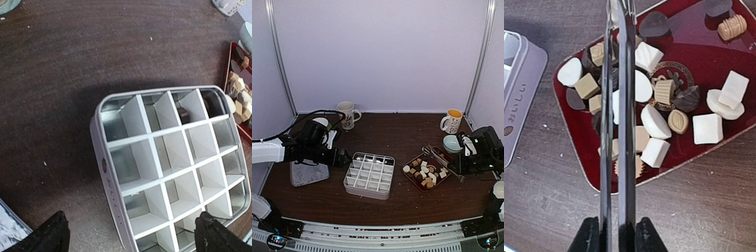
Along the approach axis, how far is the red tray at (697, 41) ahead of the jaws? Use a full sentence. Projected onto the approach axis, the distance from the fingertips to the red tray at (697, 41) comes to 0.198 metres.
How far should you strafe to line up with the red tray at (697, 41)? Use a full sentence. The lateral shift required before the jaws line up with the red tray at (697, 41) is 0.091 metres right.
